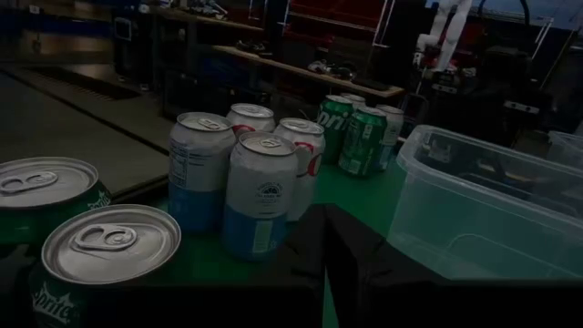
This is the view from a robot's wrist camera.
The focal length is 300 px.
How much more must the gripper move forward for its fingers to be level with the blue-and-white soda can at (203, 140), in centimetres? Roughly is fine. Tell me briefly.
Answer:
Close to 19 cm.
How much more must the gripper move forward for its fingers to be level with the white can at (298, 130), in centimetres? Roughly is fine. Tell me briefly.
Answer:
Close to 24 cm.
Is the blue-and-white soda can at (203, 140) left or right of the gripper, and by how much, in centimetres? Roughly is fine. Tell me briefly.
Answer:
It's 10 cm to the left.
